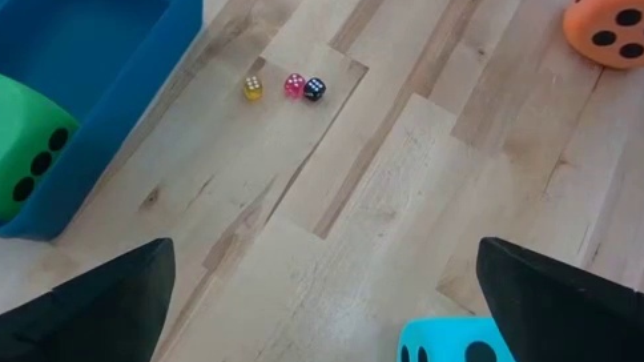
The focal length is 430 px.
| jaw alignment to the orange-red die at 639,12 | right 27.0 centimeters, then up 6.3 centimeters |
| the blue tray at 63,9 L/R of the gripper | left |
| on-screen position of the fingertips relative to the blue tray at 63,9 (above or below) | below |
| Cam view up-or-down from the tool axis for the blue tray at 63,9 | up |
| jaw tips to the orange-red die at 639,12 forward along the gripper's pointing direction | 27.3 centimeters |
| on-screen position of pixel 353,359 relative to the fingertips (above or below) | below |
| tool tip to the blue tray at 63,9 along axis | 31.6 centimeters |
